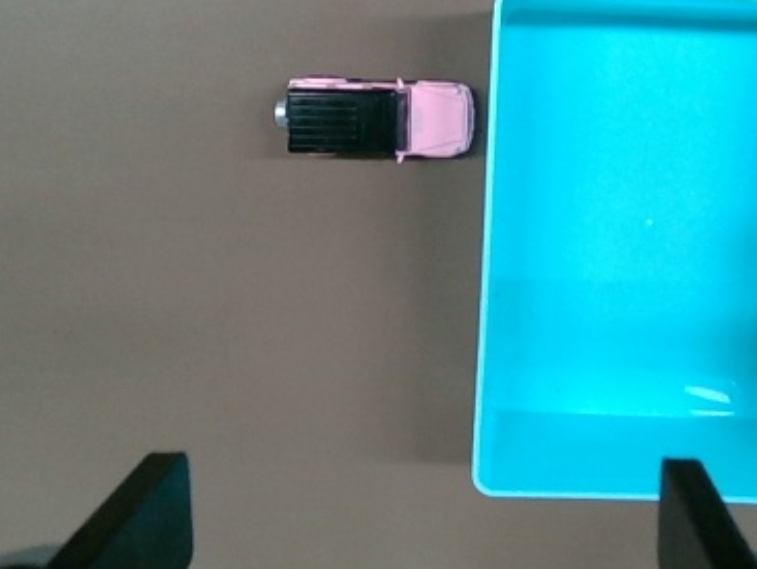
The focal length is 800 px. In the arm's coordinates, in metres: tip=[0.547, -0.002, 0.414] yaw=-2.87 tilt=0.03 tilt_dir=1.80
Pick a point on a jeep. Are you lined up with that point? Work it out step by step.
Jeep: pixel (375, 118)
Going straight down, the gripper lands at: (464, 185)
Offset right in the picture ≈ -0.055 m
Offset up in the picture ≈ 0.049 m
Picture right, in the arm's axes = (cos(yaw), sin(yaw)) = (cos(-2.87), sin(-2.87)) = (-0.963, -0.268)
Picture up, in the arm's axes = (-sin(yaw), cos(yaw)) = (0.268, -0.963)
Move = offset right * picture right + offset up * picture up = -0.055 * (-0.963, -0.268) + 0.049 * (0.268, -0.963) = (0.066, -0.032) m
Goal = tip + move = (0.547, -0.002) + (0.066, -0.032) = (0.613, -0.034) m
Length of the move = sqrt(0.066^2 + (-0.032)^2) = 0.073 m
Lined up (within 0.02 m)? 0.073 >= 0.02, so no
